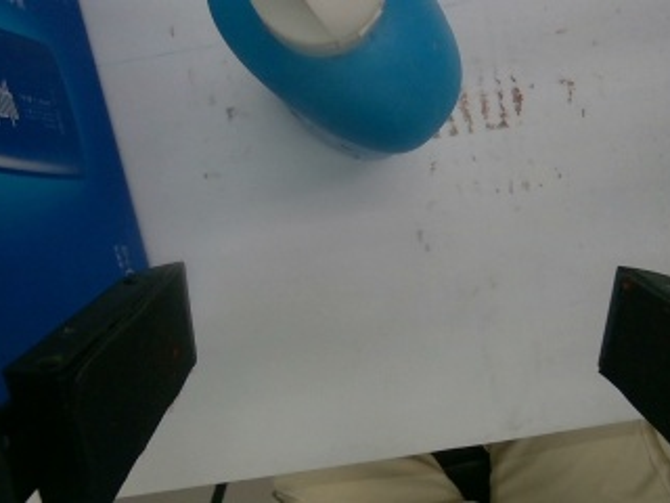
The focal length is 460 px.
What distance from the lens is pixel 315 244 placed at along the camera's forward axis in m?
0.319

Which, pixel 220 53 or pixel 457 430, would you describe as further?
pixel 457 430

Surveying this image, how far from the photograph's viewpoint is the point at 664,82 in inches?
11.85

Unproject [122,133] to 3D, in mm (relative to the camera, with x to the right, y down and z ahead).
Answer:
(-139, -77, 300)

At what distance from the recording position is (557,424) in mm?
355

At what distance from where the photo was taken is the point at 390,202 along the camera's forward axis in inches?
12.47

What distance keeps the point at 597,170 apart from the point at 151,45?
0.310 meters

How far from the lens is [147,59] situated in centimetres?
29.0

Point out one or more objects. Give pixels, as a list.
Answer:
- bottle (352,74)
- box (1,189)

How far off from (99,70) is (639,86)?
0.358 m

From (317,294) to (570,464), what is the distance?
0.302 meters

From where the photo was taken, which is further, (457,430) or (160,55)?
(457,430)

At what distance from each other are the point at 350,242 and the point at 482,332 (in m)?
0.122

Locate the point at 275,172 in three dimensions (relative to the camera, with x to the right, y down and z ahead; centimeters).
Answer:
(-3.9, -5.2, 30.5)

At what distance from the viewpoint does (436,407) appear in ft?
1.149

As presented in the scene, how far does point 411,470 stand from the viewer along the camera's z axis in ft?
1.340

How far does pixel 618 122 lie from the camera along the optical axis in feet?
1.006
